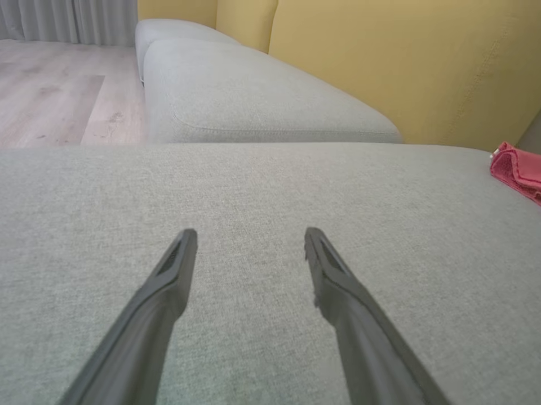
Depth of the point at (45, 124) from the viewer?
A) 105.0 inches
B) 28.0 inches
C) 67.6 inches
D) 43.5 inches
D

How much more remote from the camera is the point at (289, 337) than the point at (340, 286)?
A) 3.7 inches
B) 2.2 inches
B

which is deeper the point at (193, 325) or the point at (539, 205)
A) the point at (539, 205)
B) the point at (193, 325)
A

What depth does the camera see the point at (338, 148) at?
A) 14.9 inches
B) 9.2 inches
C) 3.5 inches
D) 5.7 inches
A

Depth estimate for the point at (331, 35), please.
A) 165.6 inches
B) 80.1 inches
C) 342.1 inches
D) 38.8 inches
D

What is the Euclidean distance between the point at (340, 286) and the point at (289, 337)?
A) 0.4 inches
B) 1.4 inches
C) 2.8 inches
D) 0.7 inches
C

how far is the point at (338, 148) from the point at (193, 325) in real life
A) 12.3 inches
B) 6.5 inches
A

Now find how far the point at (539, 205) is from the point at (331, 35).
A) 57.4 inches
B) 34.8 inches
B

